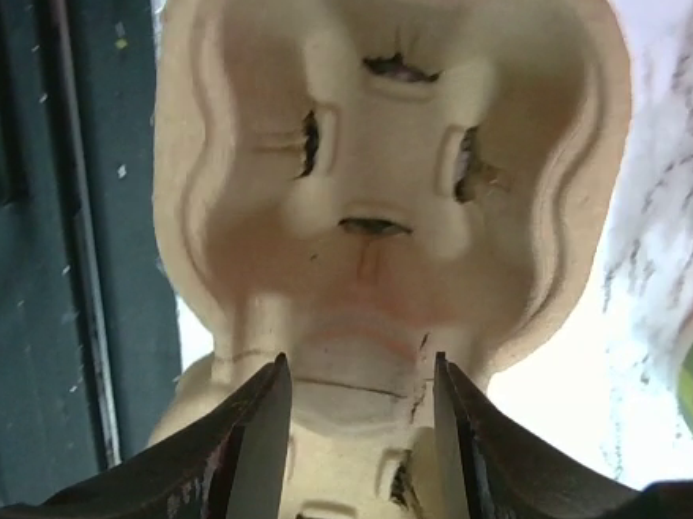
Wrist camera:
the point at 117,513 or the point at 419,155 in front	The point at 117,513
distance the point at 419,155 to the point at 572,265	5.7 cm
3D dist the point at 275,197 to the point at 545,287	7.5 cm
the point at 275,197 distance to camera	17.1 cm
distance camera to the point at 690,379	19.9 cm
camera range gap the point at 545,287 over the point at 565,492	7.3 cm
